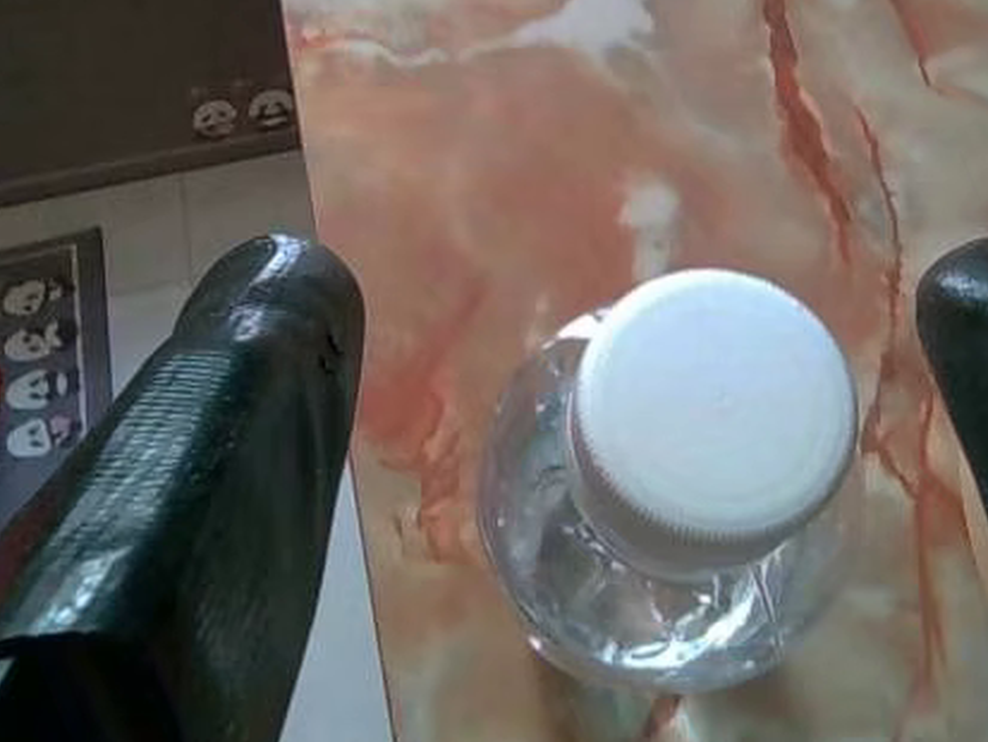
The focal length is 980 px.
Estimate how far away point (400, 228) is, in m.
0.26
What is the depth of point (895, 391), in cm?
23.9
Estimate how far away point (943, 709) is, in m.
0.21
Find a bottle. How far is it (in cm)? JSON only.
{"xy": [673, 479], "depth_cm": 9.0}
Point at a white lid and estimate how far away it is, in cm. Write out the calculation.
Location: (714, 393)
Edges: (712, 271), (712, 563)
Apparent size = 563 - 271 = 292 px
Physical size ≈ 2.9 cm
Distance = focal length · physical size / apparent size = 980 · 2.9 / 292 = 9.7 cm
